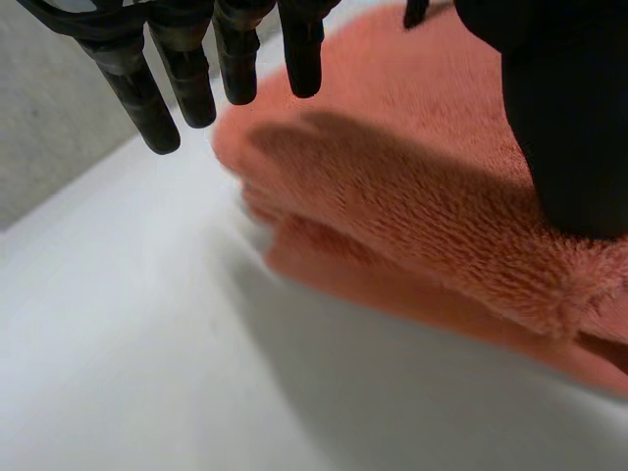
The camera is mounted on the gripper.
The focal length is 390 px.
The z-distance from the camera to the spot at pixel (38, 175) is 56.6 cm.
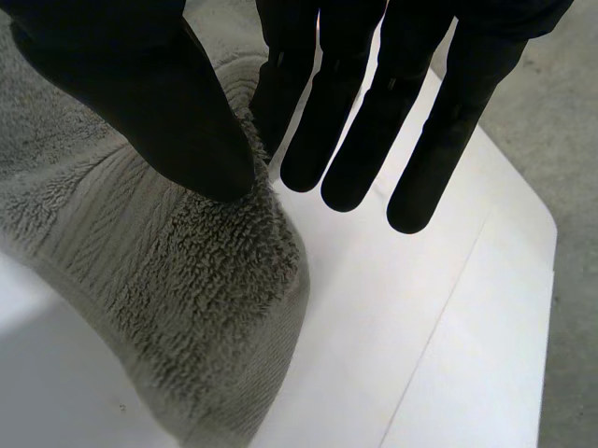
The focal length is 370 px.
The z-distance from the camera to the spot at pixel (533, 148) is 59.3 cm.
